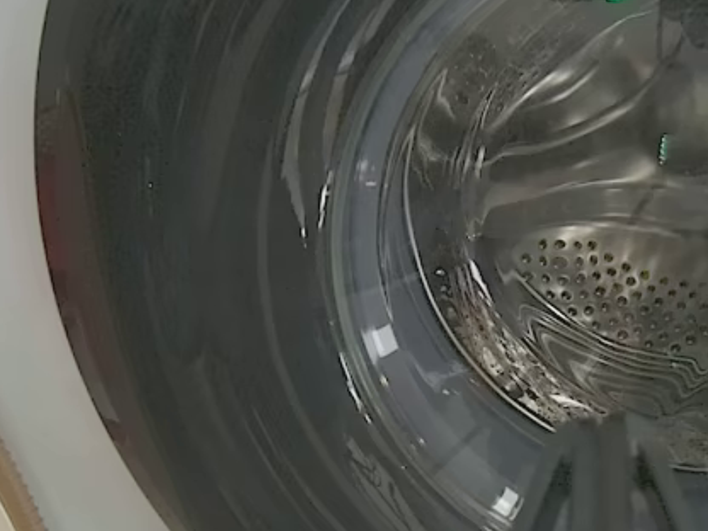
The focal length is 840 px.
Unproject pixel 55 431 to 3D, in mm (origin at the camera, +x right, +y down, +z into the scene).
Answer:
(-130, 77, 436)

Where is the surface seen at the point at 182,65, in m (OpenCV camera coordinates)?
(-0.052, -0.064, 0.303)

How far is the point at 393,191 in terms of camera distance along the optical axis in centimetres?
35.9

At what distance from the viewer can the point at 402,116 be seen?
0.334 metres

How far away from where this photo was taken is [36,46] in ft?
1.161

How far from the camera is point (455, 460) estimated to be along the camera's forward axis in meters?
0.381

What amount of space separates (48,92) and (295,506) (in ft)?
0.583

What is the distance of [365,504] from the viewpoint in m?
0.362

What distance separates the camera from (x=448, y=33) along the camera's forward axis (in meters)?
0.308

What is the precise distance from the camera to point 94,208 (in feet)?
1.113

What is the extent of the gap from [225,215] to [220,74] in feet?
0.169

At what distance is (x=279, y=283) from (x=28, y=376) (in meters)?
0.147

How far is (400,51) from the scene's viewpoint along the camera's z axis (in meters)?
0.308

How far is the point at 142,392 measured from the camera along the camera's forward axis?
366mm

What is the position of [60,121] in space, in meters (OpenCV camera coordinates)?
(-0.096, -0.049, 0.330)

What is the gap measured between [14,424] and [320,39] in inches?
9.86

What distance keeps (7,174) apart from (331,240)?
0.420ft
